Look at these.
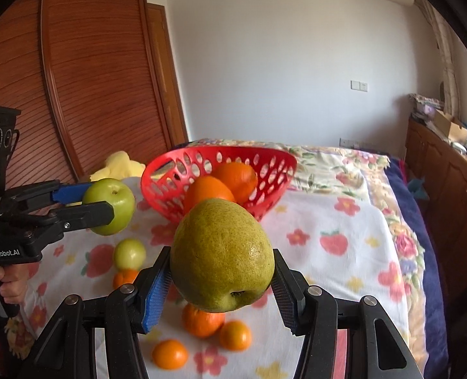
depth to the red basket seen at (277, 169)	340 mm
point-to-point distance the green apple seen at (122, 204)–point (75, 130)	891 mm
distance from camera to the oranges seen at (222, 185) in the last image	284 mm
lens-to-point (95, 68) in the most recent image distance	693 mm
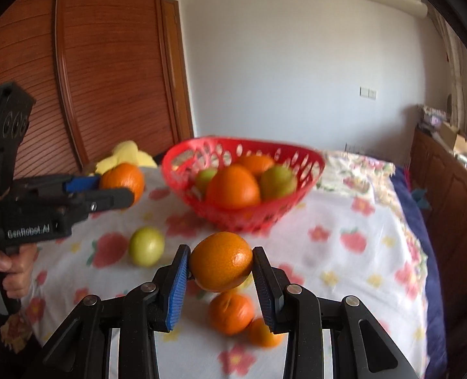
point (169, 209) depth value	353 mm
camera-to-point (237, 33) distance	1588 mm
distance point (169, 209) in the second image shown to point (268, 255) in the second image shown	199 mm
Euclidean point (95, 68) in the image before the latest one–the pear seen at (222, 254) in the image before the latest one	1130 mm
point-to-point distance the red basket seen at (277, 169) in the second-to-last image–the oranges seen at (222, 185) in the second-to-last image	112 mm
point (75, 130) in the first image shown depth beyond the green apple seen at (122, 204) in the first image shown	540 mm
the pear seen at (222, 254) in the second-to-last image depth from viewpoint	78 mm
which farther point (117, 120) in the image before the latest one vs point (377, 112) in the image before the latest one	Point (377, 112) in the image before the latest one
